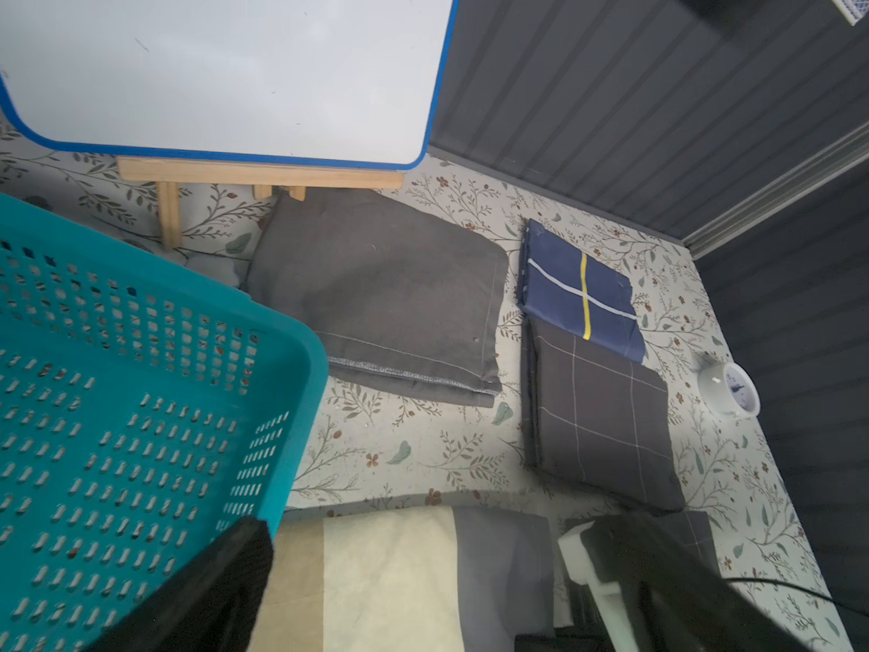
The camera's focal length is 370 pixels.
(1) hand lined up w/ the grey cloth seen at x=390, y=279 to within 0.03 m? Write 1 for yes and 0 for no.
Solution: 0
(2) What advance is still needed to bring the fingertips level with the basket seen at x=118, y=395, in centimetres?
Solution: Around 15.6 cm to go.
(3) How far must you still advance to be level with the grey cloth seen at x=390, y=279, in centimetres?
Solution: It's 28.2 cm.
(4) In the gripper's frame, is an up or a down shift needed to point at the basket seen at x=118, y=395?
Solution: For pointing at the basket seen at x=118, y=395, the required vertical shift in the gripper's own frame is down.
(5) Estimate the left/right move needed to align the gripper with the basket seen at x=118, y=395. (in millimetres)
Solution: About 235 mm left, I think.
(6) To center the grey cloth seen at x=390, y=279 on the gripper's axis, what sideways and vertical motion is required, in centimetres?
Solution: Move the gripper 4.7 cm left and 3.8 cm down.
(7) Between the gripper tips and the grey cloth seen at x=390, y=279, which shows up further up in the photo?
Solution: The grey cloth seen at x=390, y=279 is further up in the photo.
